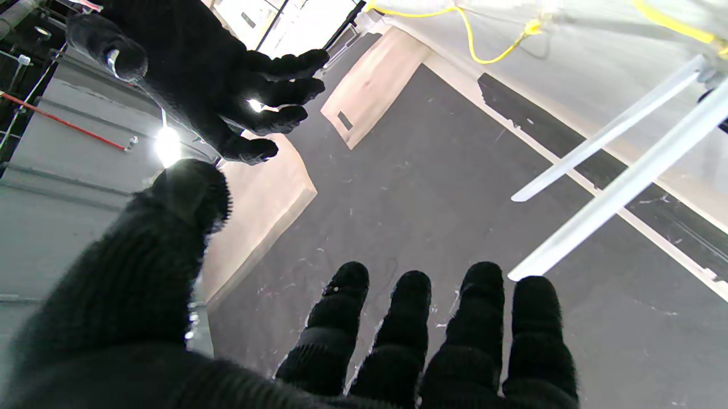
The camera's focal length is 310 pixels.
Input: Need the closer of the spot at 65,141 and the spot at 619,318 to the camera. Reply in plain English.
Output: Pretty sure it's the spot at 619,318.
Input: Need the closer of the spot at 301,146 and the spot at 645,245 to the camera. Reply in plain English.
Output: Pretty sure it's the spot at 645,245.
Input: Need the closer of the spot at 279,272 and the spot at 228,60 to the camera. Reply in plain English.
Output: Pretty sure it's the spot at 228,60.
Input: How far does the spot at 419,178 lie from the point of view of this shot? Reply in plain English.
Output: Approximately 69.2cm.
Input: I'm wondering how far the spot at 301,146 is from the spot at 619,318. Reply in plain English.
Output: Straight line: 89.2cm.
